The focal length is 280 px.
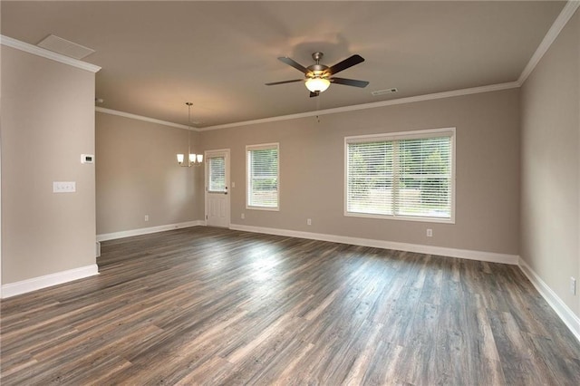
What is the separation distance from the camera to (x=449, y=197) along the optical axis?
4.86 m

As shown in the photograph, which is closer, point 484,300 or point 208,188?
point 484,300

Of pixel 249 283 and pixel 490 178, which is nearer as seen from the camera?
pixel 249 283

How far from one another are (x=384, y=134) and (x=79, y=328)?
17.3ft

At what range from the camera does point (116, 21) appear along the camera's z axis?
2.71 meters

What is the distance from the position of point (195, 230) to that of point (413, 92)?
19.6 ft

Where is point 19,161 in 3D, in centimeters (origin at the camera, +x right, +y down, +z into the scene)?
(-313, -36, 319)

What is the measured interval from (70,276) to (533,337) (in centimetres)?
508

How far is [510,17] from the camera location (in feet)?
8.54

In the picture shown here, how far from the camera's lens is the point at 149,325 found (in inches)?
98.3

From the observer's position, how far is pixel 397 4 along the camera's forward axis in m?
2.42

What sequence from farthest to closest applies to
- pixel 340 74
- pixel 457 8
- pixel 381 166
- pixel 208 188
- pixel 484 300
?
pixel 208 188, pixel 381 166, pixel 340 74, pixel 484 300, pixel 457 8

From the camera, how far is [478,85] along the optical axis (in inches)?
176

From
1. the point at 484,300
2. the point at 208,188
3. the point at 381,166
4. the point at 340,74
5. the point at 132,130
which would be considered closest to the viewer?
the point at 484,300

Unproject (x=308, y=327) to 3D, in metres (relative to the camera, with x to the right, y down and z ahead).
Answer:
(0.17, 1.21, 2.47)

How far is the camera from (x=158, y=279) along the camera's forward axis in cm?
366

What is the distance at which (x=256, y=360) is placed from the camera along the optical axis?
6.63 ft

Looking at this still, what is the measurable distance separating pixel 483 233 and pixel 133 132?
7505 millimetres

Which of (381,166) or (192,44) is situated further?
(381,166)

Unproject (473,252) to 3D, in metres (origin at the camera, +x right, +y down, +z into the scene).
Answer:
(3.11, 1.01, 4.68)

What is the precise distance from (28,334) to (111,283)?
3.90 ft

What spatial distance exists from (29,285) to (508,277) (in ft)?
19.9

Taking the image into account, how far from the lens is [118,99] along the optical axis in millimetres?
5230
